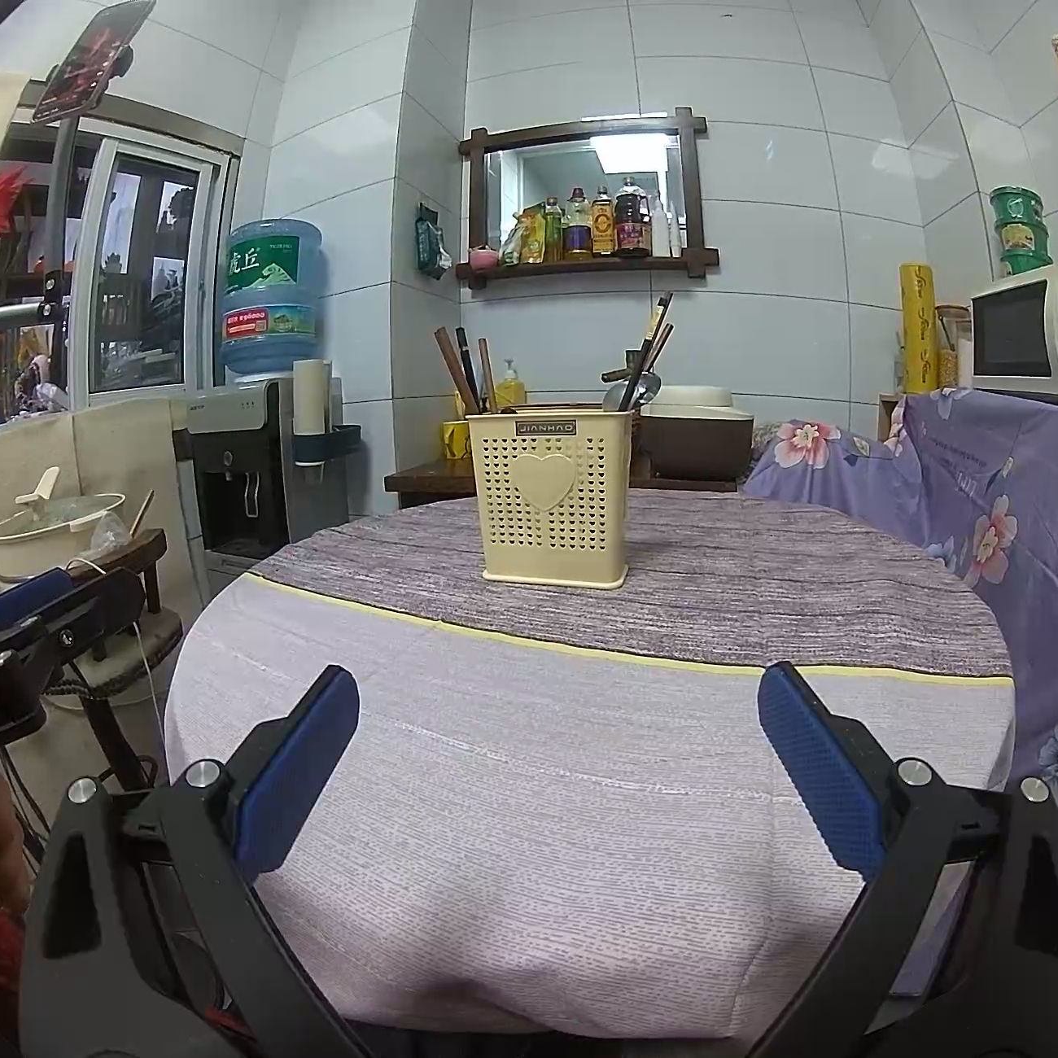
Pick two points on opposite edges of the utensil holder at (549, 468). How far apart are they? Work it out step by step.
Real size ≈ 13.2 cm
Edges: (478, 494), (626, 499)
Apparent size = √((626 - 478)² + (499 - 494)²) = 148 px
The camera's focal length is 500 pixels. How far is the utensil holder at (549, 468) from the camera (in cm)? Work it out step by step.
Distance from the camera = focal length · real size / apparent size = 500 · 13.2 / 148 = 44.6 cm
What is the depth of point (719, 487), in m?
0.95
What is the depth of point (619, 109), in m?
1.16
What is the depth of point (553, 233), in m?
1.26
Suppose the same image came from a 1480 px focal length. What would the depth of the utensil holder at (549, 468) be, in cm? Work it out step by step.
Distance from the camera = focal length · real size / apparent size = 1480 · 13.2 / 148 = 132.0 cm
